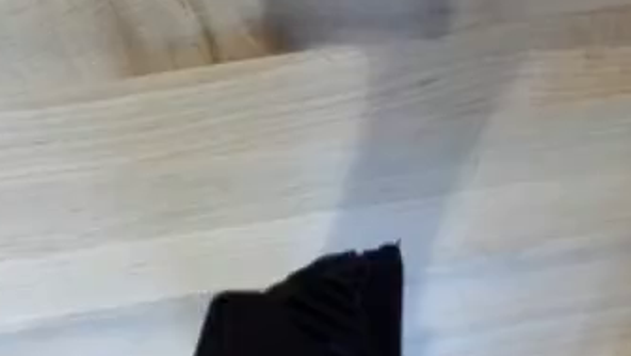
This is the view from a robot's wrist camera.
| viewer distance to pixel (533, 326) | 41.9 centimeters |
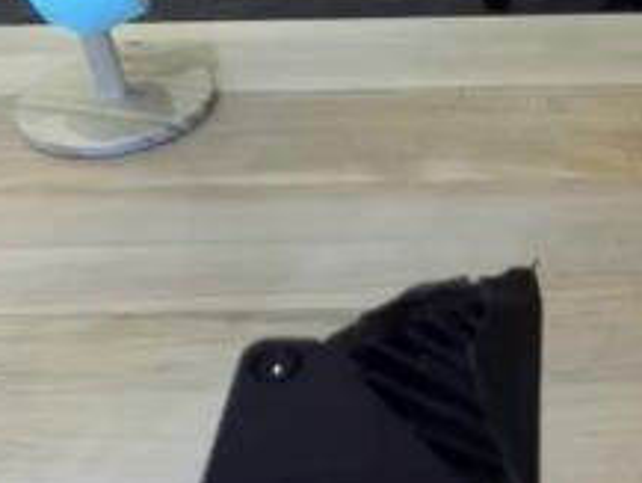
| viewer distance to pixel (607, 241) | 46.5 centimeters |
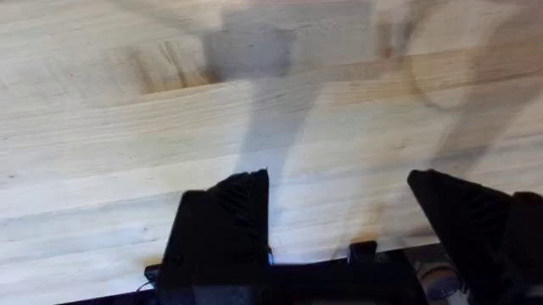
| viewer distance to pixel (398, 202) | 45.2 centimeters |
